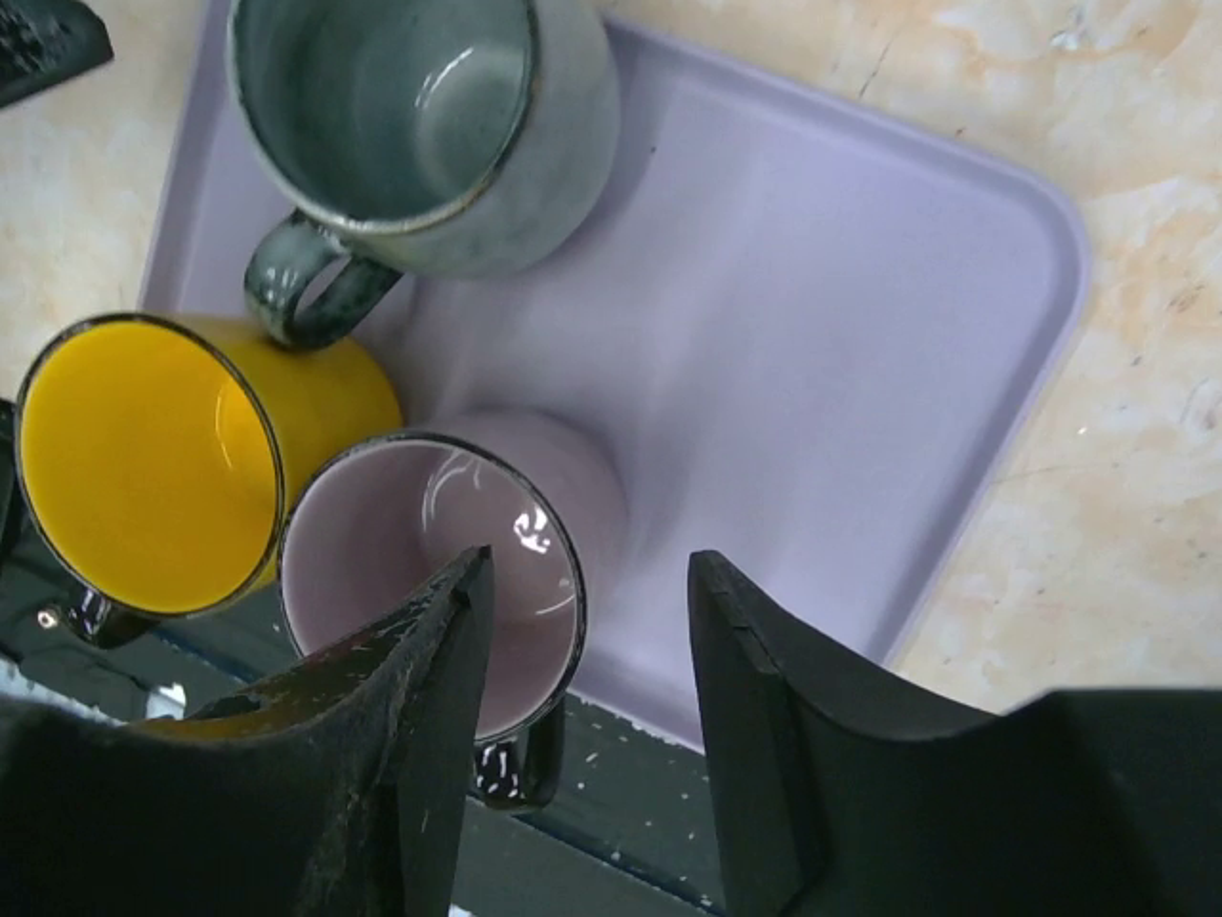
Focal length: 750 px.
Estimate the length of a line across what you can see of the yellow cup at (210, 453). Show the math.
Actual size ≈ 8.3 cm
Endpoints: (210, 318), (210, 608)
Size in the image = 608 - 318 = 290 px
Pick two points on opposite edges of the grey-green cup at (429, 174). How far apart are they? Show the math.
Actual size ≈ 8.8 cm
Endpoints: (272, 174), (608, 174)
Size in the image = 608 - 272 = 336 px
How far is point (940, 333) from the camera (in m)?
0.24
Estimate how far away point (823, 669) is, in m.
0.09
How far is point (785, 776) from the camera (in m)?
0.08
